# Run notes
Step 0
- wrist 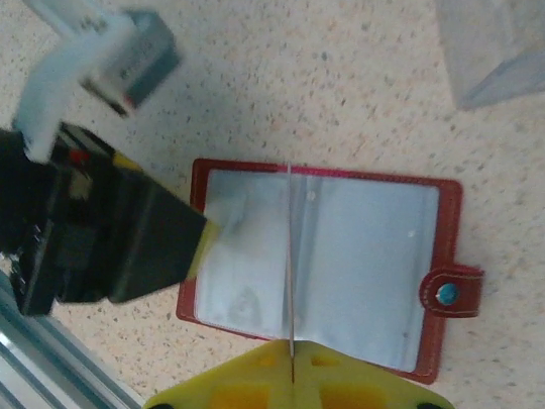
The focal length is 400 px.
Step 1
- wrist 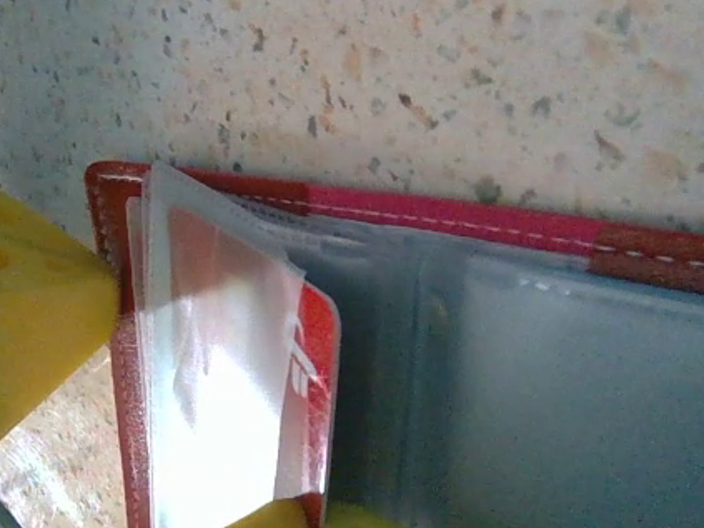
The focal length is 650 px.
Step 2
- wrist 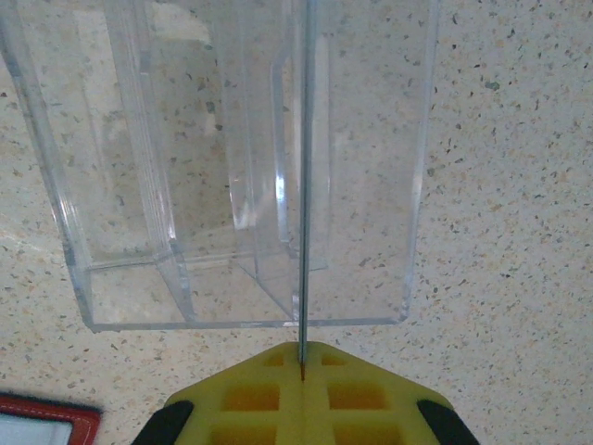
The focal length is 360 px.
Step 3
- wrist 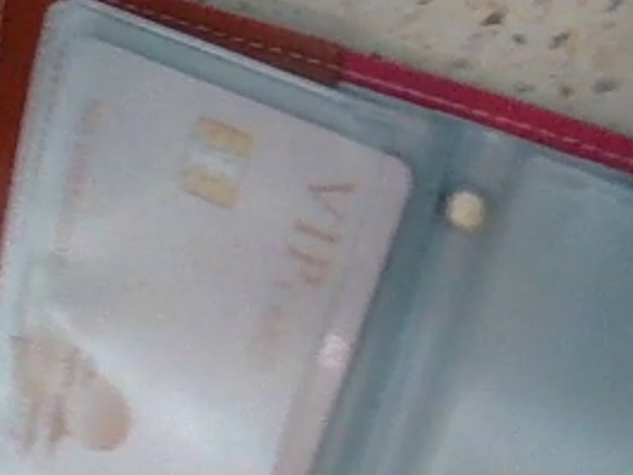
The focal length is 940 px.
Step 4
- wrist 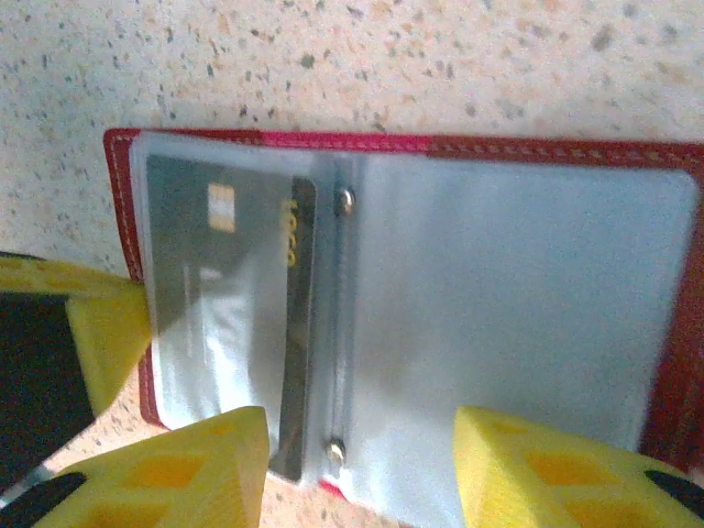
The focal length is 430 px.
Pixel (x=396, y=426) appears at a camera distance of 11 cm.
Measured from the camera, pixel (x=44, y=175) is 16 cm away.
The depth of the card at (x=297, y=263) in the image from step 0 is 22 cm.
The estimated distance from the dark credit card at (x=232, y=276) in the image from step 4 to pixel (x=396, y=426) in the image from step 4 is 6 cm.
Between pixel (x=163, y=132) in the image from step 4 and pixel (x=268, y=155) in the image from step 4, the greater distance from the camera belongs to pixel (x=163, y=132) in the image from step 4.
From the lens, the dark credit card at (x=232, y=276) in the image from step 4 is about 11 cm away.
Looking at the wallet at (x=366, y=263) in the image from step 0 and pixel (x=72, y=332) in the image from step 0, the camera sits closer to the wallet at (x=366, y=263) in the image from step 0.
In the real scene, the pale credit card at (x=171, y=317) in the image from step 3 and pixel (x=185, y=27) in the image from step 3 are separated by 4 cm, point to point.
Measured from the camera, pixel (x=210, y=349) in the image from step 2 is 18 cm away.
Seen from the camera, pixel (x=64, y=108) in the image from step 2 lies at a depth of 13 cm.
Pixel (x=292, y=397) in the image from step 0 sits 6 cm from the camera.
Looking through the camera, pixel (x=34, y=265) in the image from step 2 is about 15 cm away.
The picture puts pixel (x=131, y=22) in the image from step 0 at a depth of 16 cm.
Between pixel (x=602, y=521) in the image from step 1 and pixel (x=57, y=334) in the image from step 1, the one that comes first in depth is pixel (x=602, y=521) in the image from step 1.
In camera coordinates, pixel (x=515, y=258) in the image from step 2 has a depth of 19 cm.
